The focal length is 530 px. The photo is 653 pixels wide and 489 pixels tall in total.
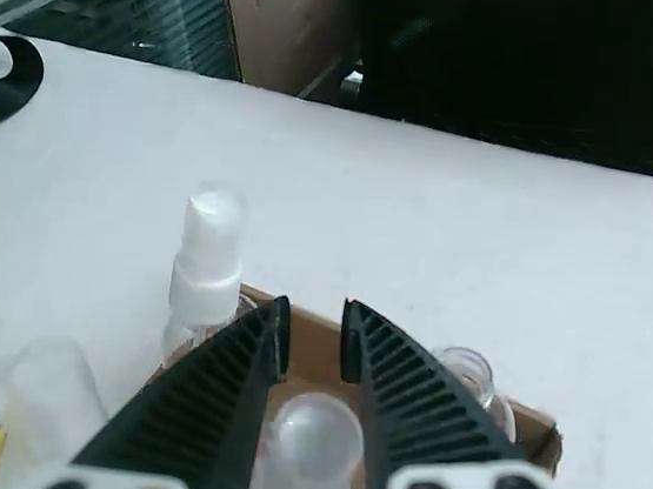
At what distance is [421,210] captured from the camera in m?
0.477

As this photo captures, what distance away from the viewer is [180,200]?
0.488 m

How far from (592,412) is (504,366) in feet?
0.184

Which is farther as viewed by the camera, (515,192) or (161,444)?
(515,192)

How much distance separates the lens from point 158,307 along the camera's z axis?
15.55 inches

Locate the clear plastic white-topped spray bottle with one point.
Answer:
(312, 441)

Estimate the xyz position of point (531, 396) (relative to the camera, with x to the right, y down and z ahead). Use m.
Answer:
(0.129, 0.096, 0.334)

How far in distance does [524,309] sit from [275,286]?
185 mm

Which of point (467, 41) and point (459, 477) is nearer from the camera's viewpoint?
point (459, 477)

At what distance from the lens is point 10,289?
400mm

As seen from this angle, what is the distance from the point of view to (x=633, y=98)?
60.4 cm

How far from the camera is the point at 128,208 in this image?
476mm

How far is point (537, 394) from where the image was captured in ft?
1.099

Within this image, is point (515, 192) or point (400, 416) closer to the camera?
point (400, 416)

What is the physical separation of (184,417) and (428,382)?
1.84 inches

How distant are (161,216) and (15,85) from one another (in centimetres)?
29.4

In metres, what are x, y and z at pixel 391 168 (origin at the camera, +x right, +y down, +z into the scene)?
(0.064, -0.075, 0.529)

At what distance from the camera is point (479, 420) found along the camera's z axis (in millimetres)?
93
